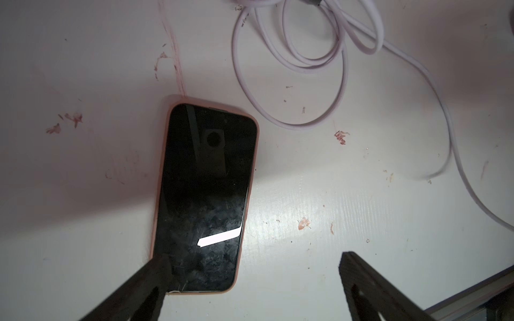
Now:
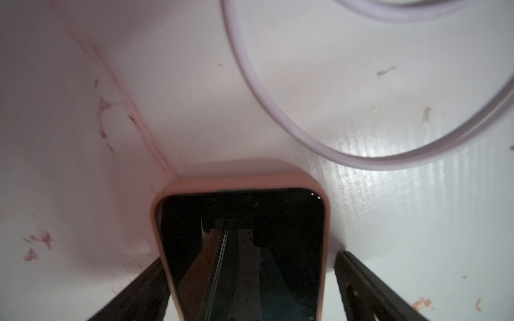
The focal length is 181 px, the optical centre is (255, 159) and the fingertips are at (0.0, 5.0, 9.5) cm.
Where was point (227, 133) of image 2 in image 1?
[219, 89]
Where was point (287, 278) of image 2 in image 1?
[234, 169]
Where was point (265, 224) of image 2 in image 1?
[227, 132]
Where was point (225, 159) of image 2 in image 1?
[214, 101]
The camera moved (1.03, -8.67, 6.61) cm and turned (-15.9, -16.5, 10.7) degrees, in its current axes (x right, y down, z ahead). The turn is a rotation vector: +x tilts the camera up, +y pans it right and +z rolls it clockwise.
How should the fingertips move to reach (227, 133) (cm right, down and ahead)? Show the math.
In image 1: (219, 89)
Lens distortion: small, but non-square pixels can throw off triangulation
Estimated depth ≈ 7.6 cm
Right of the camera = (x - centre x) · depth / focal length = (227 - 255) · 7.6 / 181 = -1.2 cm
Down from the camera = (y - centre y) · depth / focal length = (133 - 159) · 7.6 / 181 = -1.1 cm
Offset = (right, down, depth) - fingertips = (-1.2, -1.1, 7.6) - (0.0, 5.0, 9.5) = (-1.2, -6.1, -1.9) cm
Between the fingers? no
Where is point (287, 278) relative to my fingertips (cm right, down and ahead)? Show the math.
In image 1: (234, 169)
Lens distortion: small
With the camera's turn undone = (234, 169) rotated by (15.9, 16.5, -10.7) degrees = (284, 117)
Shift in y = 117 - 278 = -161 px
Pixels from centre = 117 - 159 = -42 px
Depth = (focal length · move down - pixels from centre · move ahead) / shift = (181 · (-8.67) - (-42) · 6.61) / (-161) = (-1569.27 - (-277.62)) / (-161) = -1291.65 / (-161) = 8.0 cm
Right of the camera ≈ 1.5 cm
Down from the camera ≈ 5.0 cm
Offset = (right, down, depth) - fingertips = (1.5, 5.0, 8.0) - (0.0, 5.0, 9.5) = (1.5, 0.0, -1.5) cm
Between the fingers? yes
